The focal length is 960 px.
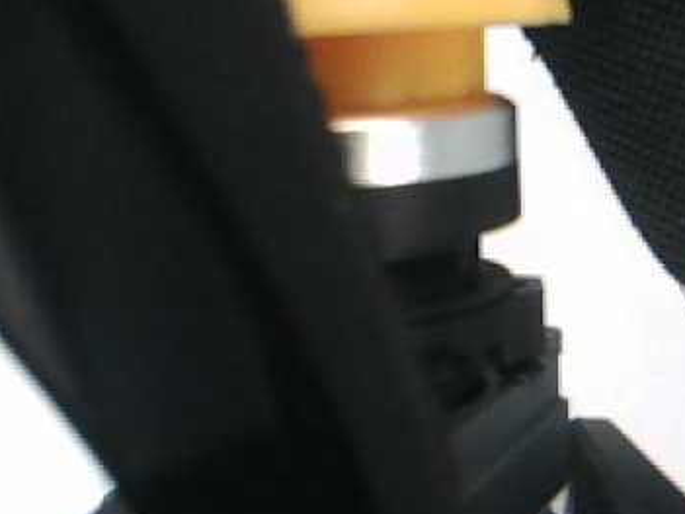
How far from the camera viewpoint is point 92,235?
0.255ft

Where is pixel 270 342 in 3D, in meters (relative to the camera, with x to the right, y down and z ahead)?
(-0.006, 0.007, 0.078)

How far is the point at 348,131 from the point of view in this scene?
97 millimetres

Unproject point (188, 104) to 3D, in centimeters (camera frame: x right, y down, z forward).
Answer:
(-1.2, -1.2, 7.5)

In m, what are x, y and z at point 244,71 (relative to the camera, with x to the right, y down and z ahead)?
(-0.008, -0.015, 0.076)

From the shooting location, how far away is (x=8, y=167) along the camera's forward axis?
78 millimetres

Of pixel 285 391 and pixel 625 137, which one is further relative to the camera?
pixel 625 137

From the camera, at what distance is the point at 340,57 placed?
0.10 metres

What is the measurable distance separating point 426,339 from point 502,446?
0.050 ft

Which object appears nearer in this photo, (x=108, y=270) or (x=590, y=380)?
(x=108, y=270)

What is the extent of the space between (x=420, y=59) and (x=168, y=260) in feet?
0.12

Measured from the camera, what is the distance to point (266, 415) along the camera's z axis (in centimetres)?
7.6

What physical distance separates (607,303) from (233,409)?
0.54 meters

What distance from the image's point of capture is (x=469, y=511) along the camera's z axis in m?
0.09

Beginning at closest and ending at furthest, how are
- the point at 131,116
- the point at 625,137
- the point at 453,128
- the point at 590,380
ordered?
the point at 131,116
the point at 453,128
the point at 625,137
the point at 590,380

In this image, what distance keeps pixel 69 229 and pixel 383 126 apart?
0.110 ft

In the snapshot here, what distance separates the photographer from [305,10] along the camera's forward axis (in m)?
0.09

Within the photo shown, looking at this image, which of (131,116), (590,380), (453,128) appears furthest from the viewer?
(590,380)

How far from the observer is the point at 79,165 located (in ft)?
0.25

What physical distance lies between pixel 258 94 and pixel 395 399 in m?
0.03

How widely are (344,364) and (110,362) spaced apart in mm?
22

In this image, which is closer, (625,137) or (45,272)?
(45,272)

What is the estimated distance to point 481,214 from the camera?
103 millimetres
